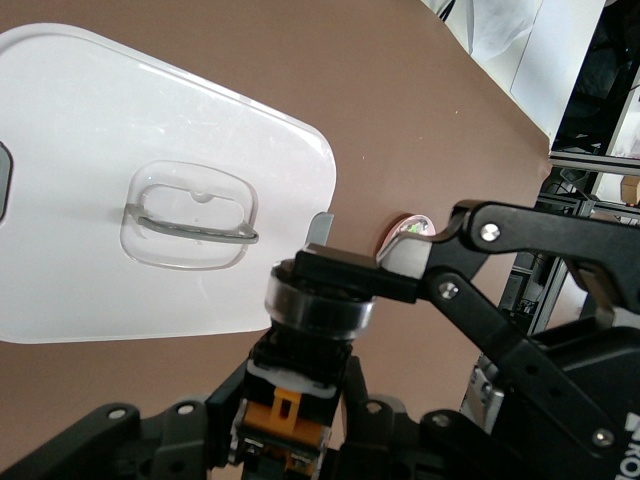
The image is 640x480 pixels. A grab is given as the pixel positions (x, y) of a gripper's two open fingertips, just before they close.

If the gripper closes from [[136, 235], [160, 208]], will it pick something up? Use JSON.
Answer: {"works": true}

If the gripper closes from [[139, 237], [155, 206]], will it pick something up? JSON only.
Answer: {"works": true}

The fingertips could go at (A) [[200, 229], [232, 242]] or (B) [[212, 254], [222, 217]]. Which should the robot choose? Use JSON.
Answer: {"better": "B", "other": "too_narrow"}

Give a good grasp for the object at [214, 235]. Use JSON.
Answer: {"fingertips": [[208, 251], [213, 219]]}

